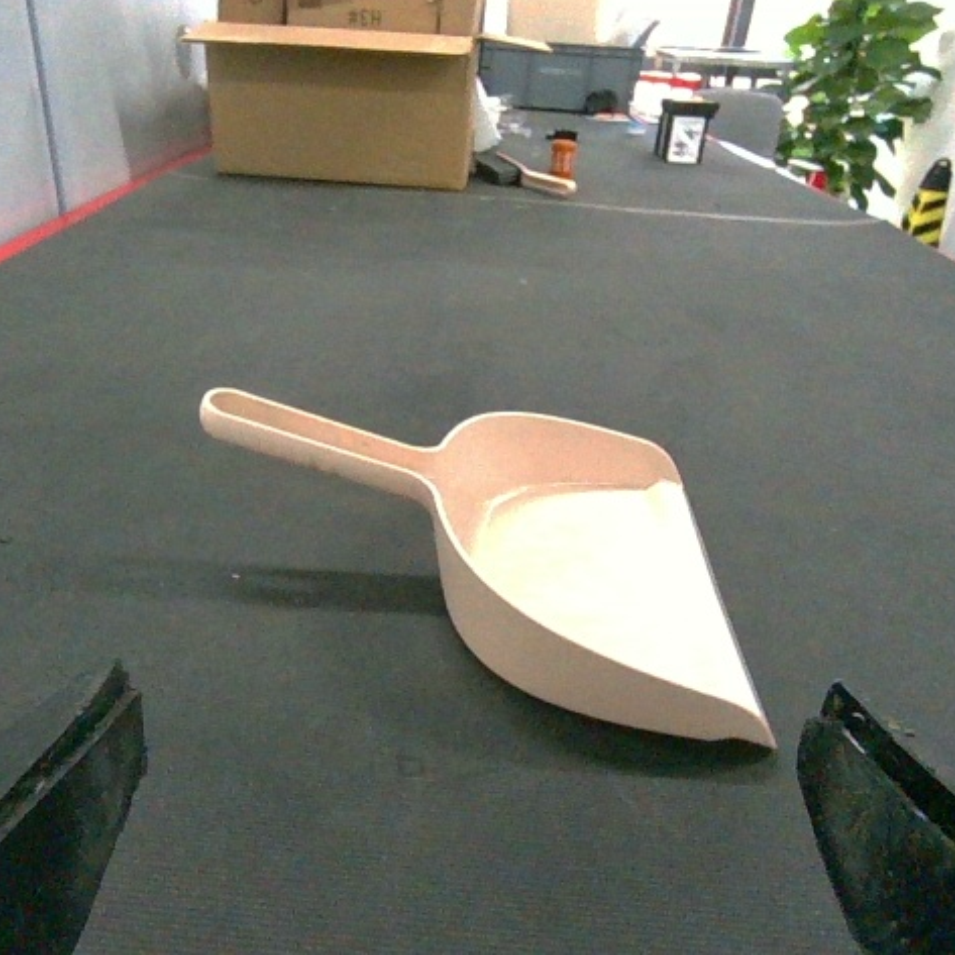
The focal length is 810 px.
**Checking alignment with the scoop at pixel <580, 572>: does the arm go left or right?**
Should be right.

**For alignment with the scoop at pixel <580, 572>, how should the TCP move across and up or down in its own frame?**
It's 8.5 centimetres to the right and 20.9 centimetres down in the gripper's frame.

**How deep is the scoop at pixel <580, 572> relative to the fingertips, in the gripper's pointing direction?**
About 30.0 centimetres, forward only.

